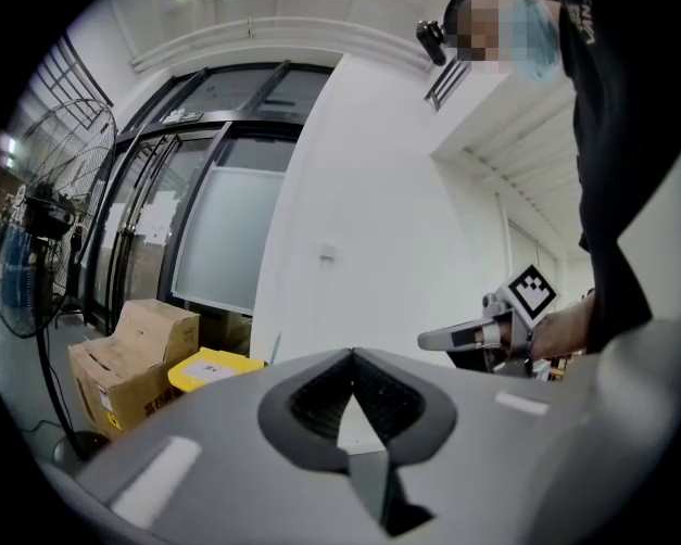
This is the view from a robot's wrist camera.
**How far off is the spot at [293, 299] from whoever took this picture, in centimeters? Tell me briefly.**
The camera is 90.4 cm from the spot at [293, 299].

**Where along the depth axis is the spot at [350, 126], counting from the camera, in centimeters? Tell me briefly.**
Maybe 110.3 cm.

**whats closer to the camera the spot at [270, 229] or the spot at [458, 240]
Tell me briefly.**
The spot at [270, 229] is in front.

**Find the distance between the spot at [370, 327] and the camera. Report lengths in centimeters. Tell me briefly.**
Its depth is about 96.8 cm.

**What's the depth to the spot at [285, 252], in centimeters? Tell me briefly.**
Its depth is about 91.8 cm.

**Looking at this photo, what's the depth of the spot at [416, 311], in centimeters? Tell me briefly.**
103.5 cm.

